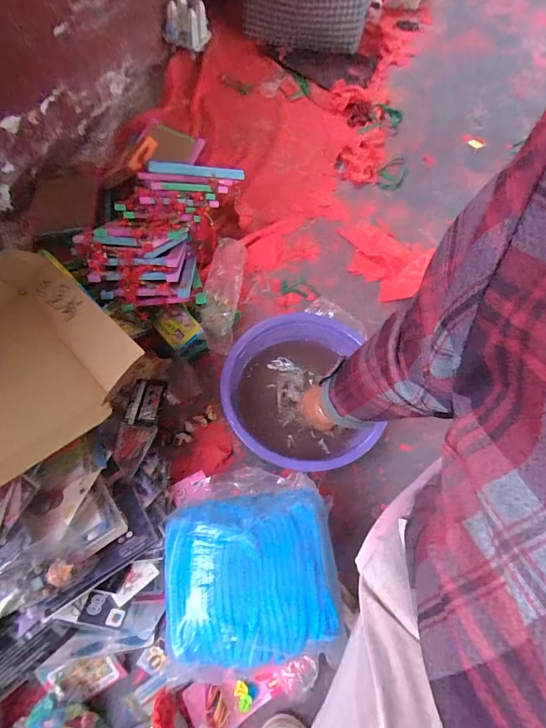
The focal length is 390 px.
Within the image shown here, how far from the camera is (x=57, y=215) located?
3.467 feet

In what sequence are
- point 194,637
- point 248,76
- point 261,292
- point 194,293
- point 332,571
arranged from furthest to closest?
point 248,76 > point 261,292 > point 194,293 > point 332,571 > point 194,637

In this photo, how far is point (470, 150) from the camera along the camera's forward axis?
1.190 metres

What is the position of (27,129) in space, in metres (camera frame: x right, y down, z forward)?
(-0.599, -0.573, 0.944)

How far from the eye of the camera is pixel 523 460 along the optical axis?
16.1 cm

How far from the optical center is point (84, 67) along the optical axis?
3.371 feet

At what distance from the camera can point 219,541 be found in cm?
49.9

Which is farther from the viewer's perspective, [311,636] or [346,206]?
[346,206]

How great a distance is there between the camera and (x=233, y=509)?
1.763 ft

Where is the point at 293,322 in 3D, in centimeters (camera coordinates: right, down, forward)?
(3.9, -8.0, 75.1)

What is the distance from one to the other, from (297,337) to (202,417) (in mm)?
242

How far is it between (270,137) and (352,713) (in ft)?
4.166

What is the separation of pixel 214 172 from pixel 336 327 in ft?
1.575

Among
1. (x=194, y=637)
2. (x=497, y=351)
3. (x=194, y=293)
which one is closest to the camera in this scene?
(x=497, y=351)

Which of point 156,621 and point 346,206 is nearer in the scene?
point 156,621

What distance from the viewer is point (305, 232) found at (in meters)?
0.990

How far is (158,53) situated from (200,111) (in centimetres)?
29.7

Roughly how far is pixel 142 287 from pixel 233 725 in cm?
69.4

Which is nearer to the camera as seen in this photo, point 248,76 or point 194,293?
point 194,293

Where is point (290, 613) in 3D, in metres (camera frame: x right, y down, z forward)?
(0.021, 0.301, 0.467)

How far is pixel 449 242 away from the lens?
0.238 metres

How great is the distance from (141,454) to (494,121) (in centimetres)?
149.1

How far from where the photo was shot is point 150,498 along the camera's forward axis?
23.04 inches
